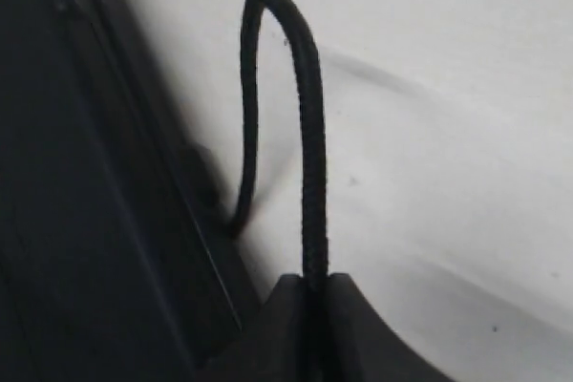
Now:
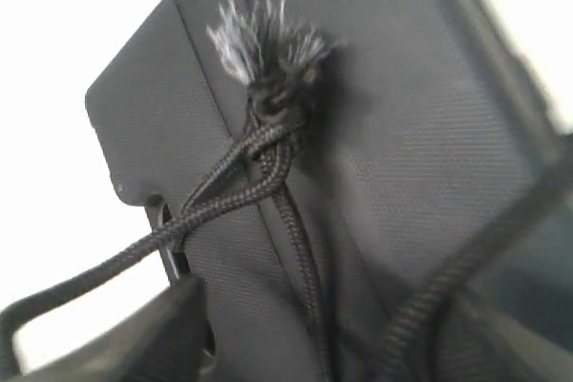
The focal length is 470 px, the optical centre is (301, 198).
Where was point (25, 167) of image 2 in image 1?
out of view
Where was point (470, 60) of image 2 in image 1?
[112, 156]
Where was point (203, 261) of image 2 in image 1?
out of view
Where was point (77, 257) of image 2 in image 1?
out of view
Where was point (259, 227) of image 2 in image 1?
out of view
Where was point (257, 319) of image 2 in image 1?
out of view
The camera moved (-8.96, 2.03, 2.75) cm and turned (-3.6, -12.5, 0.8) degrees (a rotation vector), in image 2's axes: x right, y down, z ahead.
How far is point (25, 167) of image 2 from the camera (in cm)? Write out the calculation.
Same point in image 1: out of view, so can't triangulate
Estimated depth ≈ 45.6 cm
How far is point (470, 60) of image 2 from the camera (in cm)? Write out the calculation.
Same point in image 1: (112, 156)
Lens distortion: small
Without the rotation = (112, 156) rotated by (3.6, 12.5, -0.8) degrees = (222, 131)
Parallax in x = 222 - 470 = -248 px
Pixels from centre = 222 - 301 = -79 px
Depth = (focal length · move right - pixels from centre · move ahead) / parallax = (470 · (-8.96) - (-79) · 2.75) / (-248) = (-4211.2 - (-217.25)) / (-248) = -3993.95 / (-248) = 16.1 cm
